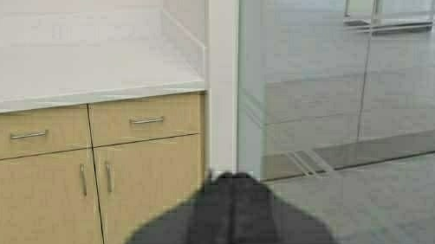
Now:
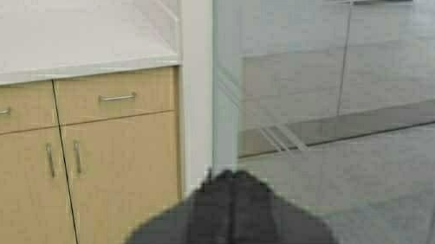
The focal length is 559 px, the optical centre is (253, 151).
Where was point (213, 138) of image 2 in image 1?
[238, 161]
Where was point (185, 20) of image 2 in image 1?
[214, 47]
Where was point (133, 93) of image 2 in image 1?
[162, 117]
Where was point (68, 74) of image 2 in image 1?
[102, 98]
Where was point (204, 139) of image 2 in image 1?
[230, 162]
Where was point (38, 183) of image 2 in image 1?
[70, 202]
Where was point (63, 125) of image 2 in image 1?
[96, 147]
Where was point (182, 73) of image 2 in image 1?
[208, 98]
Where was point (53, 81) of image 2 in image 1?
[88, 105]
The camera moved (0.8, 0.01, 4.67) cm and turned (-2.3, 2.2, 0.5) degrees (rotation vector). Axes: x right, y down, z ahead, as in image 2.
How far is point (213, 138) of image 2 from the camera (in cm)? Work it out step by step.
In image 1: (238, 161)
Lens distortion: small
Corrected for the turn = (238, 161) rotated by (2.3, -2.2, -0.5) degrees = (216, 139)
Parallax in x = 216 - 213 = 3 px, too small to triangulate
Estimated depth ≈ 164.7 cm
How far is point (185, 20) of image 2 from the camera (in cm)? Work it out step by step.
In image 1: (214, 47)
Lens distortion: small
Corrected for the turn = (214, 47) rotated by (2.3, -2.2, -0.5) degrees = (191, 24)
Parallax in x = 191 - 185 = 6 px, too small to triangulate
Estimated depth ≈ 144.7 cm
